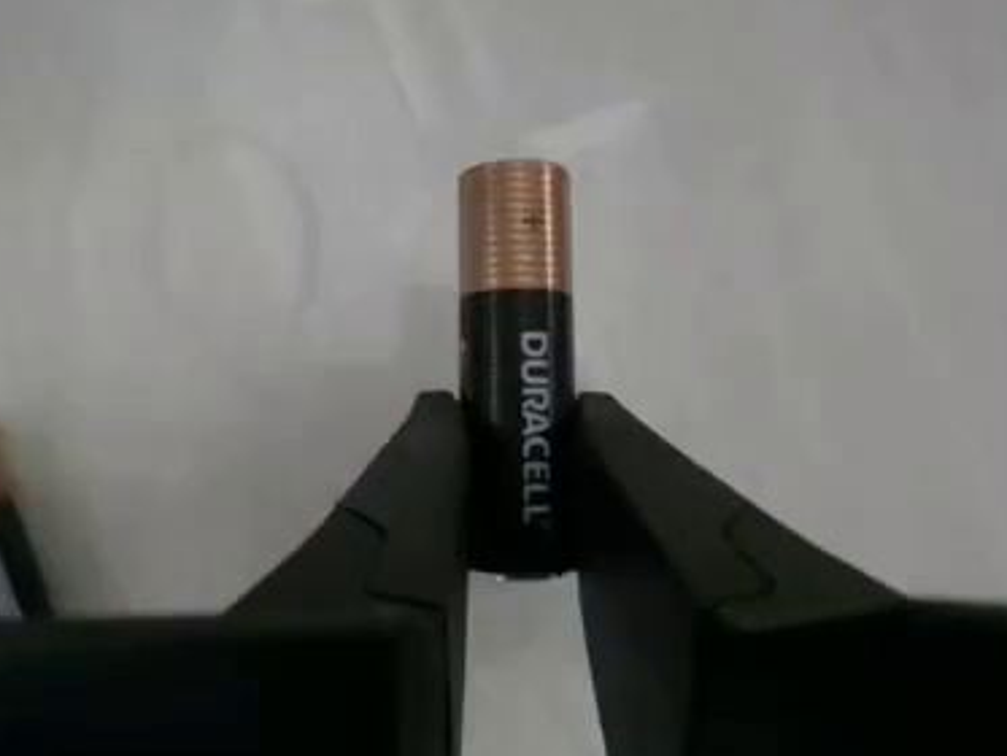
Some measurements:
Does the slim cylindrical battery at column 519, row 357 stretch wider than 3cm? Return a boolean.
False
Can you tell how far the slim cylindrical battery at column 519, row 357 is from the camera? Report lengths in centimeters.
9.9
